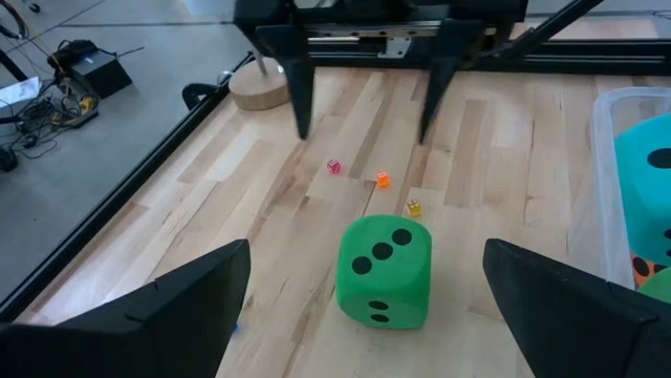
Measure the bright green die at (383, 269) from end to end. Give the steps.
Physical size ≈ 10.1 cm
Edge pixels: (380, 326), (386, 215)
Apparent size = sqrt((386 - 380)^2 + (326 - 215)^2) = 111 px
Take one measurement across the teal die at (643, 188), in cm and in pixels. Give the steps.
Physical size ≈ 9.2 cm
Edge pixels: (643, 122), (643, 257)
Apparent size = 257 - 122 = 135 px
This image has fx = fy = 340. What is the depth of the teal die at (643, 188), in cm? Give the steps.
Distance from the camera = focal length * physical size / apparent size = 340 * 9.2 / 135 = 23.2 cm
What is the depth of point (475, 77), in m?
0.567
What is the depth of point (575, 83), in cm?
51.1
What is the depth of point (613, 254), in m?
0.194
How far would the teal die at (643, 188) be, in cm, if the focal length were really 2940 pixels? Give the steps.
Distance from the camera = focal length * physical size / apparent size = 2940 * 9.2 / 135 = 200.4 cm
